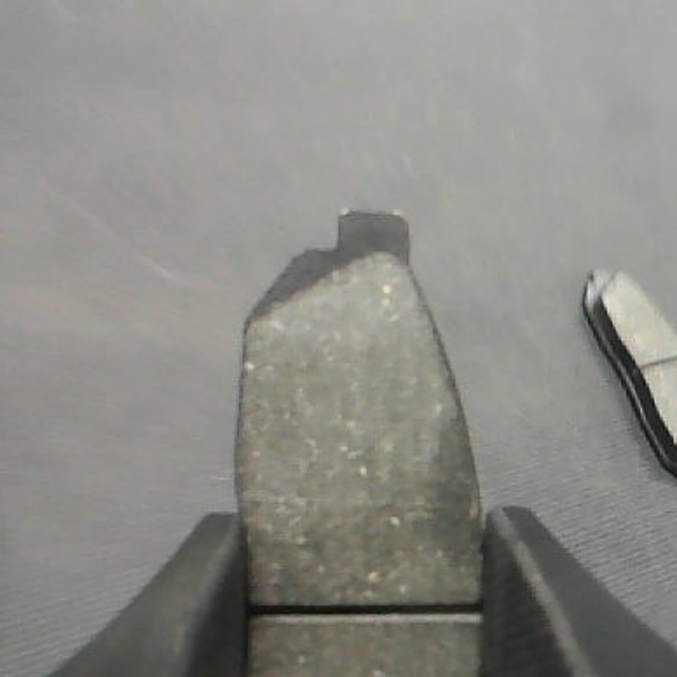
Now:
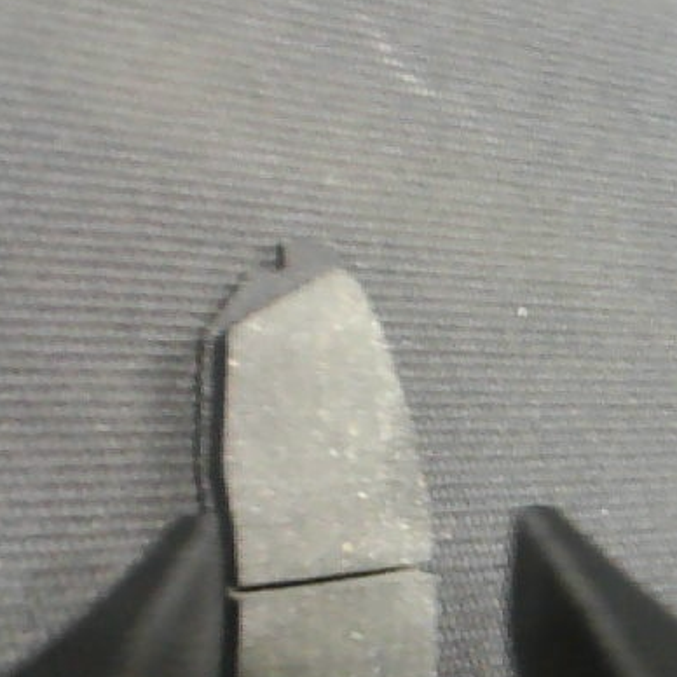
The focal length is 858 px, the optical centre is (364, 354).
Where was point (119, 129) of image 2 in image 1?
[57, 332]
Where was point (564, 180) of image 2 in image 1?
hidden
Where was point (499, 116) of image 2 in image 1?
[240, 274]
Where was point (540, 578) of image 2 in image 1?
on the gripper
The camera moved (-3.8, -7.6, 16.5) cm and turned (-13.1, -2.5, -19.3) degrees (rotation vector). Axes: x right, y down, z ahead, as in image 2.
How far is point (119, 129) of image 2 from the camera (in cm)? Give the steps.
Match in image 1: (57, 332)
Lens distortion: small
Corrected for the turn = (57, 332) rotated by (13.1, 2.5, 19.3) degrees = (144, 37)
Disparity in y = 37 - 129 = -92 px
Pixels from centre = 37 - 354 = -317 px
Depth = (focal length × move down - pixels from centre × move ahead) / disparity = (858 × (-7.6) - (-317) × 16.5) / (-92) = (-6520.8 - (-5230.5)) / (-92) = -1290.3 / (-92) = 14.0 cm
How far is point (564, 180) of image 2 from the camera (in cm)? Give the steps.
Match in image 1: hidden, so can't triangulate
Depth ≈ 18.6 cm
